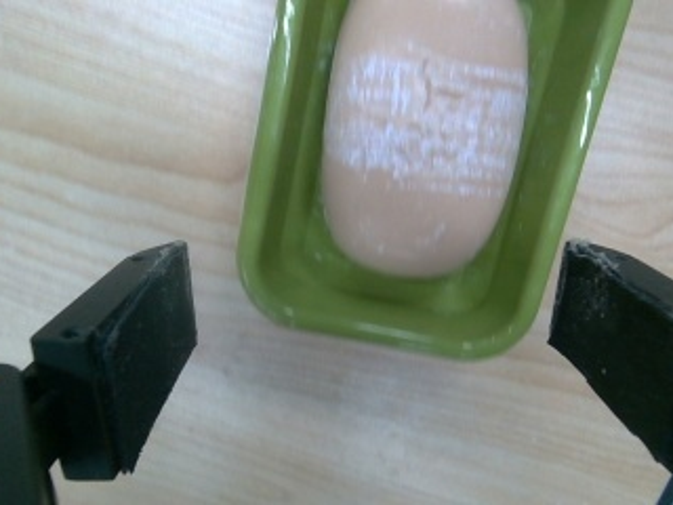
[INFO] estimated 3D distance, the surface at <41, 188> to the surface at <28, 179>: 5 mm.
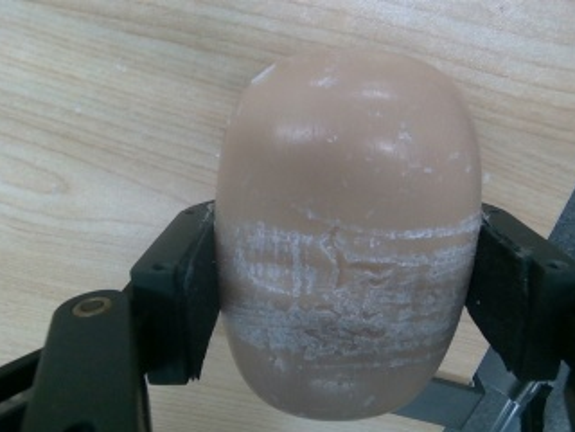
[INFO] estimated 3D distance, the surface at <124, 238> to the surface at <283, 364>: 74 mm.
